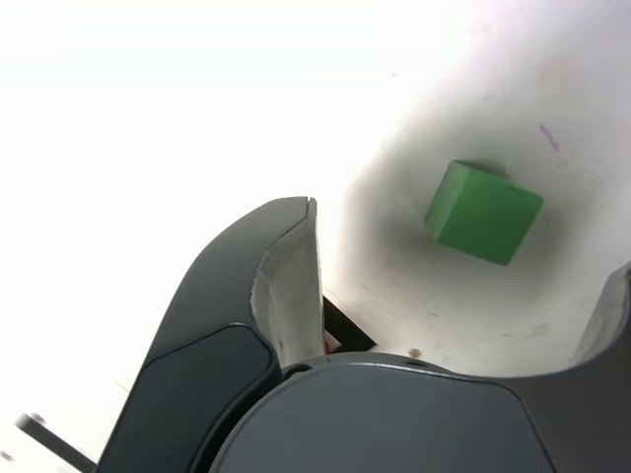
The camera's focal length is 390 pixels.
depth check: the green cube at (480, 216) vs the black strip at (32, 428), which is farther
The black strip.
